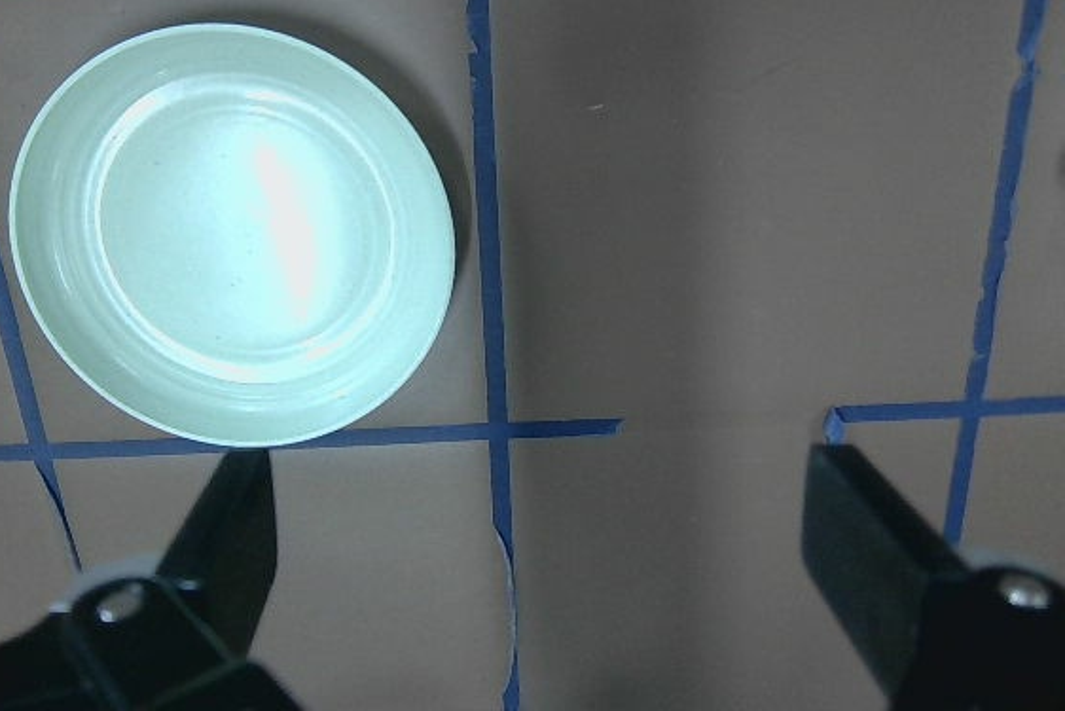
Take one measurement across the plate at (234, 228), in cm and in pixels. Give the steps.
Real size ≈ 19.6 cm
Opposite edges: (10, 235), (451, 235)
Apparent size = 451 − 10 = 441 px
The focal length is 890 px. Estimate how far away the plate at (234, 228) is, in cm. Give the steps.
Depth = focal length × real size / apparent size = 890 × 19.6 / 441 = 39.6 cm
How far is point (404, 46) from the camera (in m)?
0.387
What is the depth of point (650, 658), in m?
0.501
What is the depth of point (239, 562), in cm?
12.3
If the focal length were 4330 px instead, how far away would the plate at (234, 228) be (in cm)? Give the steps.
Depth = focal length × real size / apparent size = 4330 × 19.6 / 441 = 192.4 cm
